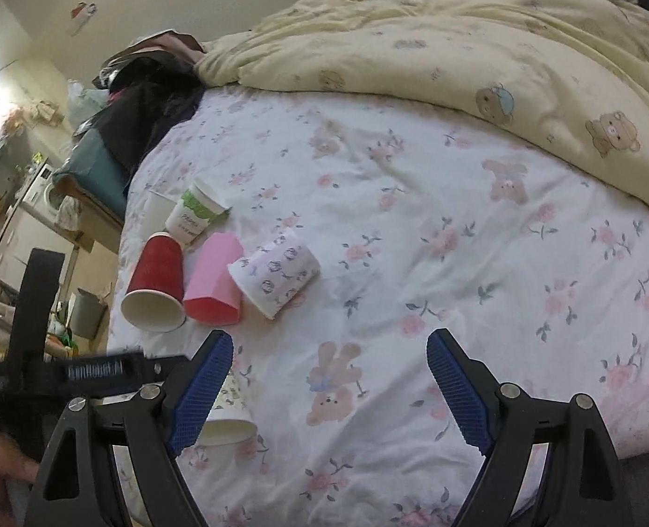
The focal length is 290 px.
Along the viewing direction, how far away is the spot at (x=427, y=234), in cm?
27.4 cm
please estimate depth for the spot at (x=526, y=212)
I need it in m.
0.229 m
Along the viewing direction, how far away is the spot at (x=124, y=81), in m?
0.787 m
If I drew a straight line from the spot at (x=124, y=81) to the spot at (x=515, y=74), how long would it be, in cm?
130.5 cm
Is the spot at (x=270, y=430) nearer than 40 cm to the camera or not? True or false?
true
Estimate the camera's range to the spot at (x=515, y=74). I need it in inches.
9.3 in
